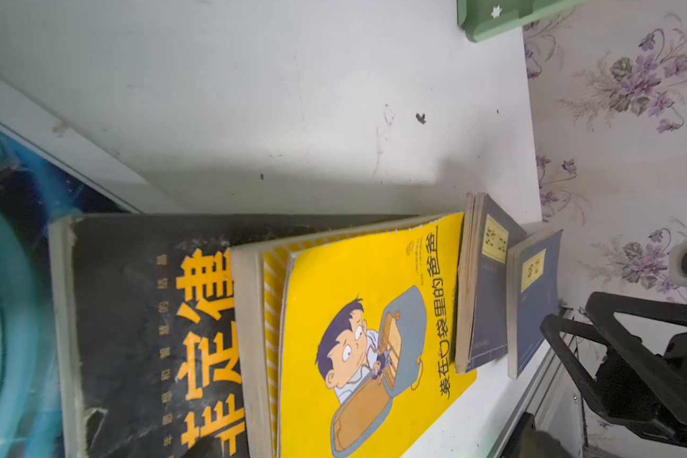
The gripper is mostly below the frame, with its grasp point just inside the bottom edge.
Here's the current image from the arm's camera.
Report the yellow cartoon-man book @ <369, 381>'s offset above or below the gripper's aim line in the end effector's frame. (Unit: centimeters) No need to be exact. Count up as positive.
-6

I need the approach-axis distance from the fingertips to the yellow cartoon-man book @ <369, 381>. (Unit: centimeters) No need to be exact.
9

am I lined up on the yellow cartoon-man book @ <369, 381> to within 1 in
No

